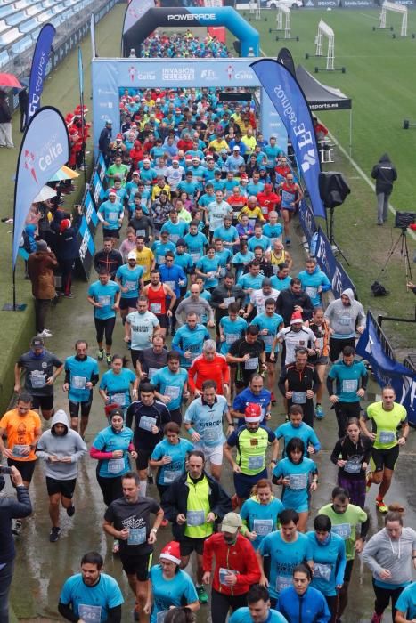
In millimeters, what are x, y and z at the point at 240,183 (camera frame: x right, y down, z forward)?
(628, -2434, 21516)

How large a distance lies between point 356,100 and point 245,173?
2183 centimetres

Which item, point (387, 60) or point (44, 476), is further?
point (387, 60)

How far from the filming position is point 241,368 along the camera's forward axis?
13992 mm

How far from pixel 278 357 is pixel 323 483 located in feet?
12.5

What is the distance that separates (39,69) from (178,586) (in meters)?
16.0

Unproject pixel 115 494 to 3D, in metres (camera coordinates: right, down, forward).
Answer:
(-0.92, 1.81, 11.20)

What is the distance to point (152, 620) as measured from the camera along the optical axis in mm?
8727

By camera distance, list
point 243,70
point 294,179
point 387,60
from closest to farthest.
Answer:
1. point 294,179
2. point 243,70
3. point 387,60

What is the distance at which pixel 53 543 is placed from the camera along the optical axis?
37.2 ft

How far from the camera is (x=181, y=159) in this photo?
78.4ft

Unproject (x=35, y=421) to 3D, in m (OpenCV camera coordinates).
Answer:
(-1.76, 1.12, 11.48)

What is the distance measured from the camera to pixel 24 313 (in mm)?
16688

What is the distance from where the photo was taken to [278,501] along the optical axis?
9750mm

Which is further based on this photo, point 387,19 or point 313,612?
point 387,19

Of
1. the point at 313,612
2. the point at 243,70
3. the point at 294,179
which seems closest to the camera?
the point at 313,612

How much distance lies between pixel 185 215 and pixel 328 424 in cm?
584

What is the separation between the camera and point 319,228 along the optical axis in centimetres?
1939

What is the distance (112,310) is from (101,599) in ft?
24.7

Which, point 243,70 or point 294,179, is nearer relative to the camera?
point 294,179

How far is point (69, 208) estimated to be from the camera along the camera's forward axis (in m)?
23.3

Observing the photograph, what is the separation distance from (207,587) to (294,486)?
4.16ft

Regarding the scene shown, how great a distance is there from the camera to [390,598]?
33.2 feet
